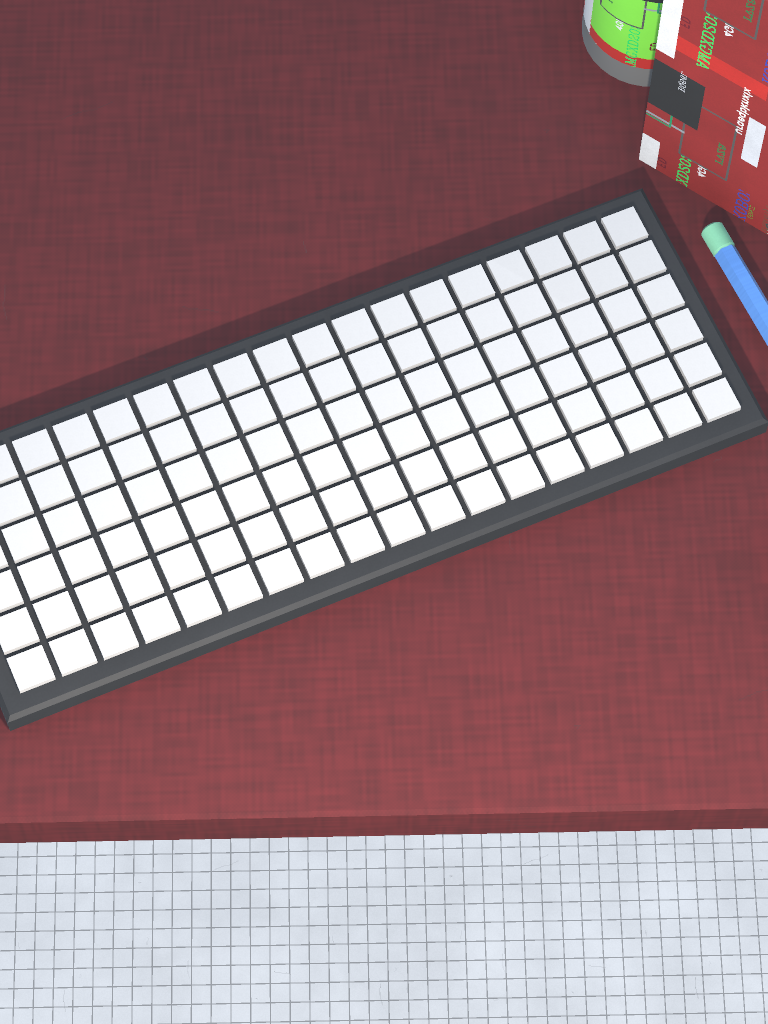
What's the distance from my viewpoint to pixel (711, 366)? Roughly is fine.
4 ft
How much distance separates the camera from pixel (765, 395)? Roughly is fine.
5 ft
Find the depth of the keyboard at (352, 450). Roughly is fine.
4 ft
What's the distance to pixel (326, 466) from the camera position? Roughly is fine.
4 ft
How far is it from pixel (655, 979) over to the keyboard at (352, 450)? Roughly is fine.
2 ft
